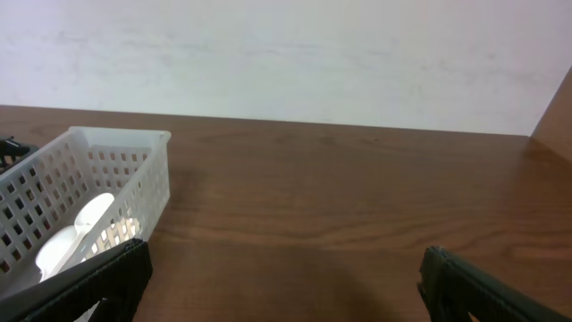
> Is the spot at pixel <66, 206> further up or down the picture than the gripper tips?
Up
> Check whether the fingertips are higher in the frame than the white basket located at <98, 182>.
No
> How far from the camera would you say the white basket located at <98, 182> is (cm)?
Around 37.2 cm
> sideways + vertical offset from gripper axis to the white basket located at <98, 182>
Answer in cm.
Left: 24.0 cm / down: 11.1 cm
